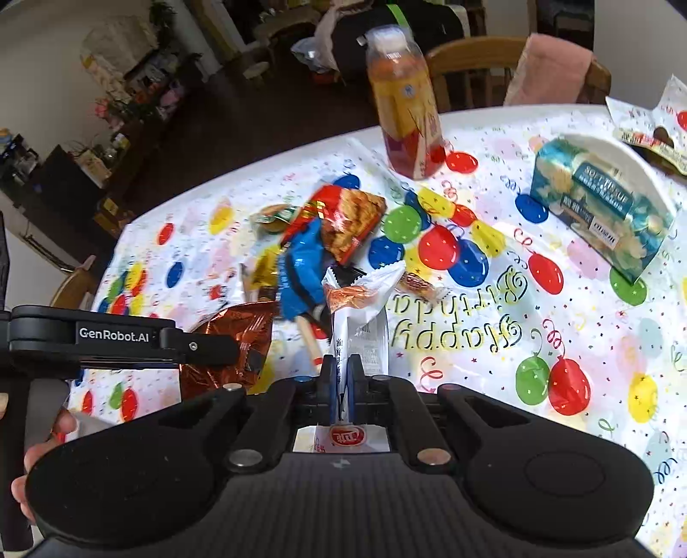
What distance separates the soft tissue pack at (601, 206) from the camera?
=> 21.5cm
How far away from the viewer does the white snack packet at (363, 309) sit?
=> 15.5cm
